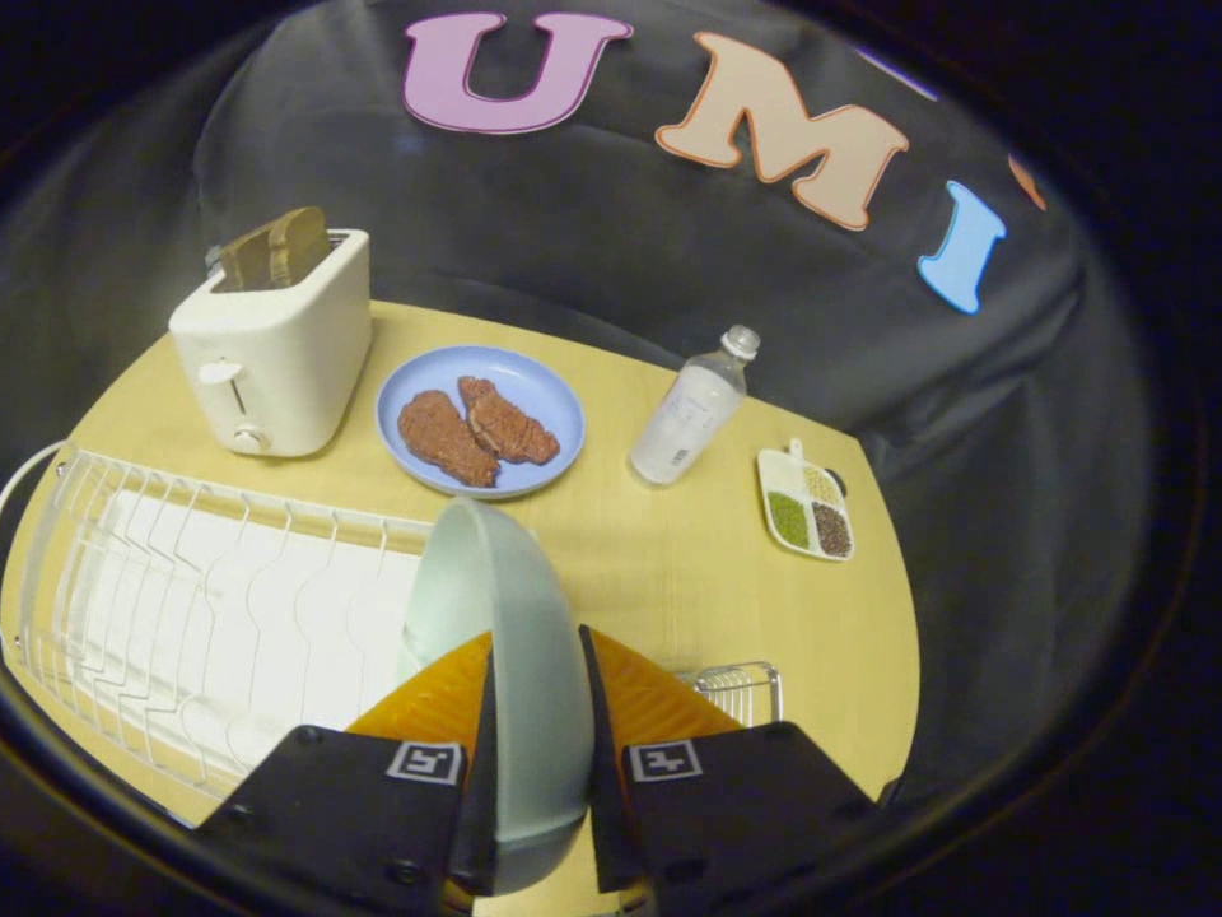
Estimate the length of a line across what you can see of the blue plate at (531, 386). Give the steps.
Actual size ~ 21.2 cm
Edges: (376, 405), (583, 438)
Size in the image = sqrt((583 - 376)**2 + (438 - 405)**2) = 210 px
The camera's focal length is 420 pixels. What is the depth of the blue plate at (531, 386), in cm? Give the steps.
Distance = focal length * actual size / size in the image = 420 * 21.2 / 210 = 42.4 cm
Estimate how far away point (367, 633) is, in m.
0.258
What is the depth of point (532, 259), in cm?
56.2
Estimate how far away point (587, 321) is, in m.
0.642
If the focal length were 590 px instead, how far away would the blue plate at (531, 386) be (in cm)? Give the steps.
Distance = focal length * actual size / size in the image = 590 * 21.2 / 210 = 59.6 cm
